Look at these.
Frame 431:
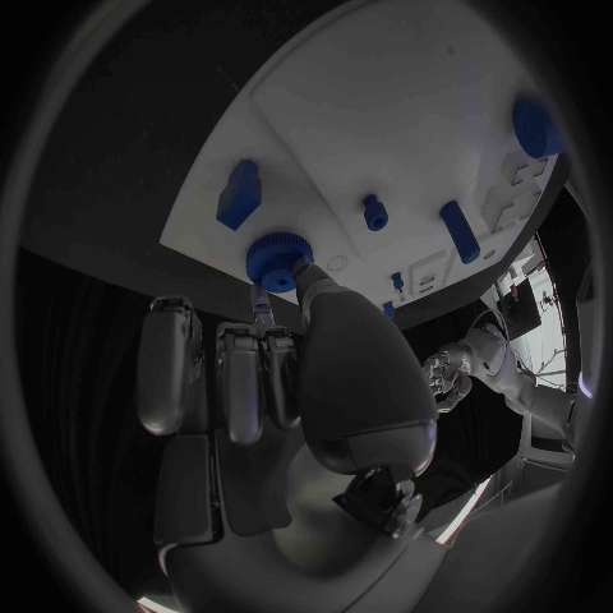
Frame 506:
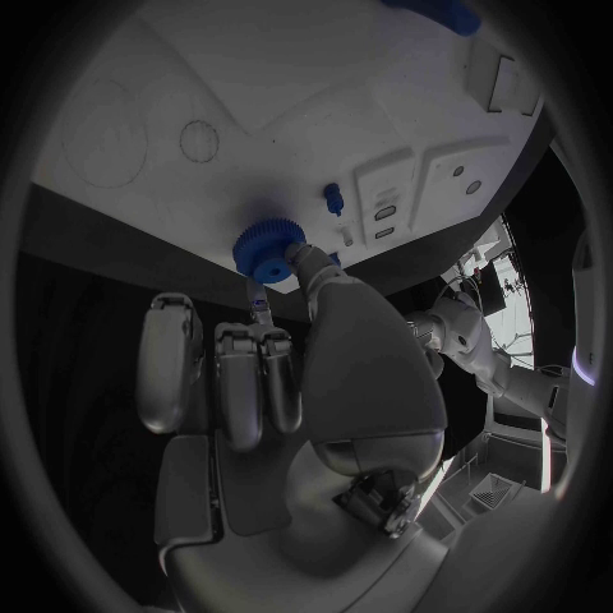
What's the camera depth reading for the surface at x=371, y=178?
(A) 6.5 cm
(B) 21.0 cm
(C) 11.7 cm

(C)

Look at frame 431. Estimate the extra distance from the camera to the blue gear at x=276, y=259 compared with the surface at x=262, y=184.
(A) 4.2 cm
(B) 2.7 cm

(A)

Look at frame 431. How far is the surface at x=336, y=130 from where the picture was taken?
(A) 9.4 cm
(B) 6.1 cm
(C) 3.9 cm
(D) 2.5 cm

(B)

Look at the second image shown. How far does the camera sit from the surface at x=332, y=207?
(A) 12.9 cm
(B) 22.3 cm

(A)

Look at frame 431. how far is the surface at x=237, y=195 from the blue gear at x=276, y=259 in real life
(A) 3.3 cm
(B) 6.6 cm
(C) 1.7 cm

(B)

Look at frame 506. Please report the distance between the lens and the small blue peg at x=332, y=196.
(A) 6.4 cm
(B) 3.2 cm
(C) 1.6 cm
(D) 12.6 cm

(D)

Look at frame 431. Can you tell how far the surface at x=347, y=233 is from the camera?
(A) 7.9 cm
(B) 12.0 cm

(B)

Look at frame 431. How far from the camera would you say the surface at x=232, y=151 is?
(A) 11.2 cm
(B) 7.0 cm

(B)

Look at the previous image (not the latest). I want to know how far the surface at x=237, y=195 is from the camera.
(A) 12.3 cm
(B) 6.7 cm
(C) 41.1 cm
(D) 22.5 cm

(B)

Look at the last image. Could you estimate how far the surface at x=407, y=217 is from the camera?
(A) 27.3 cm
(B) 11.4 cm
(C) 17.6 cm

(C)

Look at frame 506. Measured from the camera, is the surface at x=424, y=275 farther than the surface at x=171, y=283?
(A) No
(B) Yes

(B)

